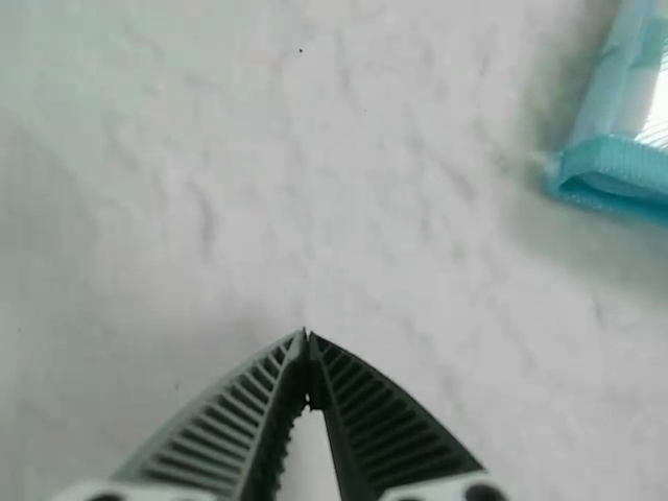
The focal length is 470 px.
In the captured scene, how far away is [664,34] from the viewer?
6.57 inches

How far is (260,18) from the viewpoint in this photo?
20.2cm

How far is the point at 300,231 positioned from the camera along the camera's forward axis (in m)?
0.169

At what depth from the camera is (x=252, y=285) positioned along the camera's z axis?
16.4 cm

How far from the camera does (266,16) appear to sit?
7.96 inches

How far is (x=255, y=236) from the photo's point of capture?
0.555ft

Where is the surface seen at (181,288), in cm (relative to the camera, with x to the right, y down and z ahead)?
(-5.3, 1.3, 16.4)

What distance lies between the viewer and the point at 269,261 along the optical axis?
16.6cm

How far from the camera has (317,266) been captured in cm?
16.6

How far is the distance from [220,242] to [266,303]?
2.8cm

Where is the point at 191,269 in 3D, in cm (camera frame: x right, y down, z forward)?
(-5.0, 0.7, 16.6)

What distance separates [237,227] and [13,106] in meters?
0.114

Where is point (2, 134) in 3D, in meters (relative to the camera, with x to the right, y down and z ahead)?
(-0.134, -0.047, 0.191)

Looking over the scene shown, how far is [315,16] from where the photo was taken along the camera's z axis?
200mm
